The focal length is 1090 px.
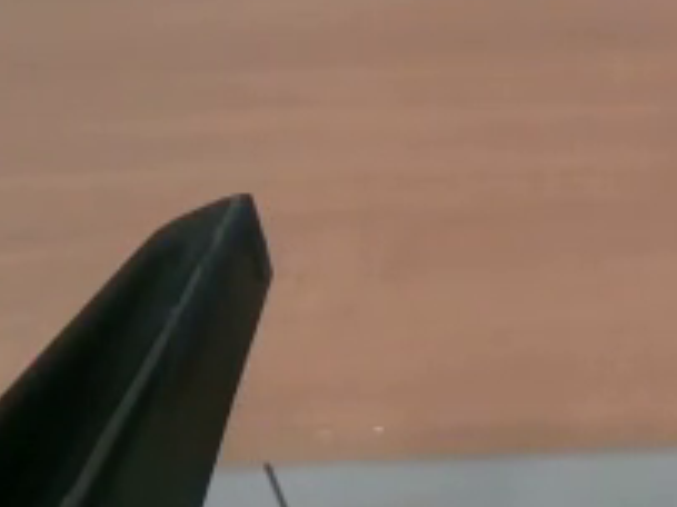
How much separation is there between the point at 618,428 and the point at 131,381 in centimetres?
30.3

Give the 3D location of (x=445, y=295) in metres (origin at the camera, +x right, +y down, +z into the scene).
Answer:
(0.044, 0.017, 0.443)

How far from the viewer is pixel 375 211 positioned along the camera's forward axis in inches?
19.27

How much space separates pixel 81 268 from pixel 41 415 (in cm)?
39.7

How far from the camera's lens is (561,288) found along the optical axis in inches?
17.12

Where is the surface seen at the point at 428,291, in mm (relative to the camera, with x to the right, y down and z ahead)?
(38, 15, 446)

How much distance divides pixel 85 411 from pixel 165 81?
0.506m

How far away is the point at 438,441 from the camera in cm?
38.8

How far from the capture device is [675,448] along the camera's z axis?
372 millimetres

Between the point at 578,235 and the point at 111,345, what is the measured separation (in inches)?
14.51

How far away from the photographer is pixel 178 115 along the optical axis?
1.867ft

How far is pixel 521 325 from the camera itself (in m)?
0.424

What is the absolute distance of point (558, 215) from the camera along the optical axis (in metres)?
0.468

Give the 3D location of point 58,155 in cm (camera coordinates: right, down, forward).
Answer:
(-12.8, -4.7, 55.9)

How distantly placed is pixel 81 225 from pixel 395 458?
0.200 meters

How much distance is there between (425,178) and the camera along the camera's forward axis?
0.503 m

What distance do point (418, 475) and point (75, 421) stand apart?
0.304 m

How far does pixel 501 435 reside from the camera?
38.6 centimetres
